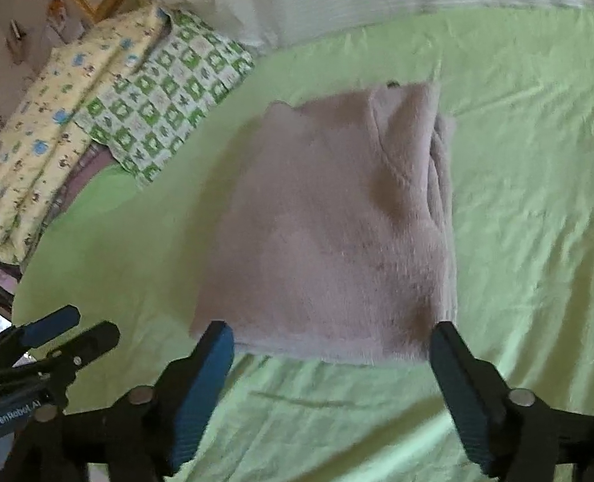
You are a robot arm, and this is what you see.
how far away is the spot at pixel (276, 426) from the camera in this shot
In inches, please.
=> 10.1in.
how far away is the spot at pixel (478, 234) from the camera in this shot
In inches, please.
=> 10.2in.
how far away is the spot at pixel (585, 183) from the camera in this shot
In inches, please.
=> 8.9in.
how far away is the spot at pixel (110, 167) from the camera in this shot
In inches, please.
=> 27.0in.
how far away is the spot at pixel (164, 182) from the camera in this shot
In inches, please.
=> 24.6in.
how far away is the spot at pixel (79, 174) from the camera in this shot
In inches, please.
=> 26.0in.
